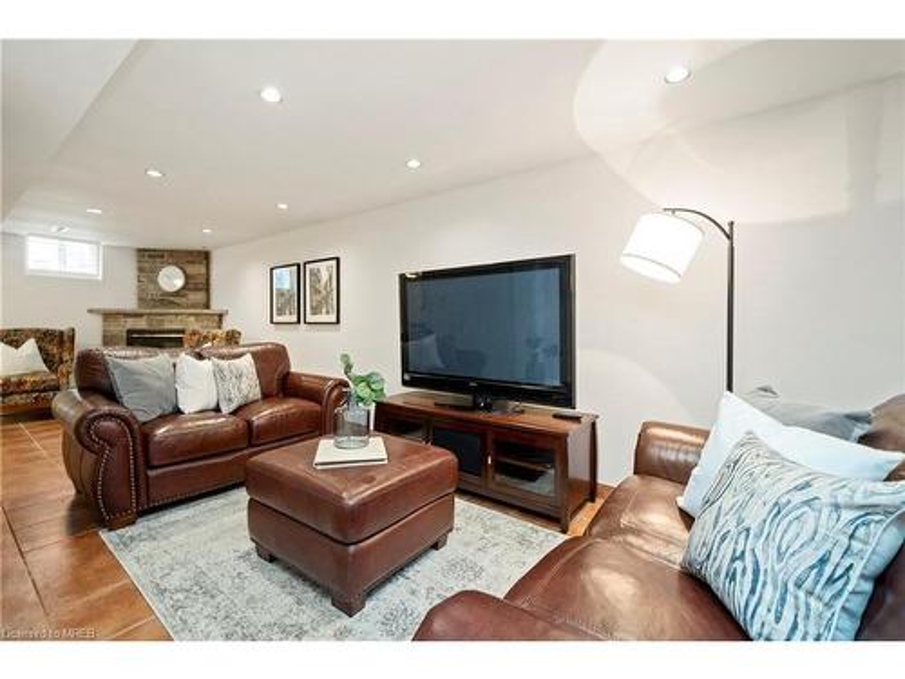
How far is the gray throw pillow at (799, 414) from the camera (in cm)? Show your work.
Opposite edges: (743, 397), (869, 428)
Actual span ≈ 40.3 cm
Span in pixels = √((869 − 743)² + (428 − 397)²) = 130 px
Focal length ≈ 400 px
Depth = focal length × actual span ÷ span in pixels = 400 × 40.3 ÷ 130 = 124.0 cm
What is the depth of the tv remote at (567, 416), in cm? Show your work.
Opposite edges: (552, 414), (583, 417)
Actual span ≈ 18.3 cm
Span in pixels = √((583 − 552)² + (417 − 414)²) = 31 px
Depth = focal length × actual span ÷ span in pixels = 400 × 18.3 ÷ 31 = 236.1 cm
